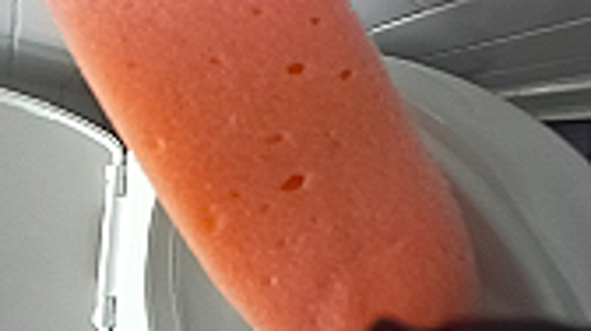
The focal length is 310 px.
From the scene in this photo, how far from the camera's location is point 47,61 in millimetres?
471

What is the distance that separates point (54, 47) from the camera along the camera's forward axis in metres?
0.435
